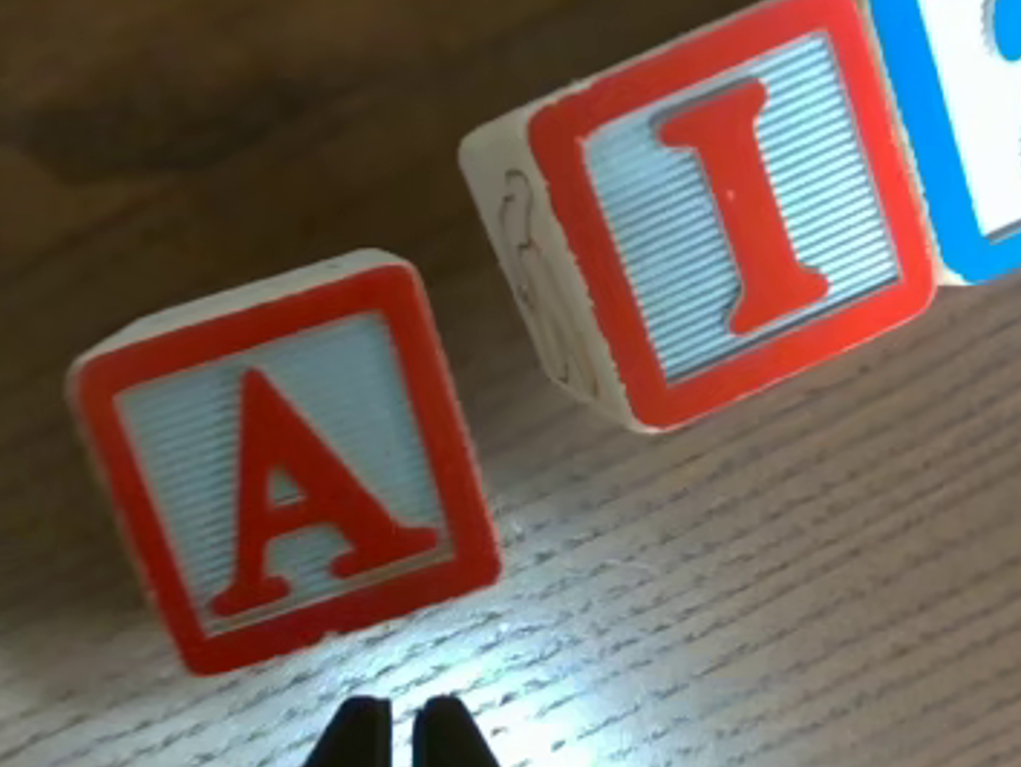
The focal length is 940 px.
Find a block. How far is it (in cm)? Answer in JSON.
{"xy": [269, 422], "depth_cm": 7.7}
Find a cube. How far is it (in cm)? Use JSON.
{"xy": [693, 191], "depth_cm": 7.7}
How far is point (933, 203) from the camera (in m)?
0.079
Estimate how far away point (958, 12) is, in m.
0.076
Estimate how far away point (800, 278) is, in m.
0.079
